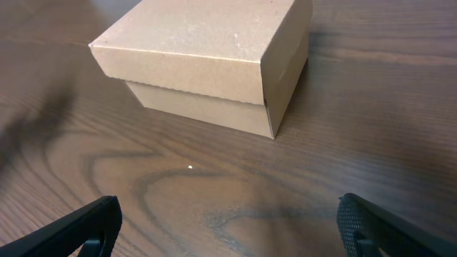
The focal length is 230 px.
Tell me the sideways distance I'd have to cover to line up with the box at pixel column 207, row 56. -> 15 mm to the left
Up or down from the gripper's aim in the wrist cam: how far to the box at pixel column 207, row 56? -> 47 mm up
How much approach distance remains between the fingertips and the box at pixel column 207, row 56? -> 111 mm
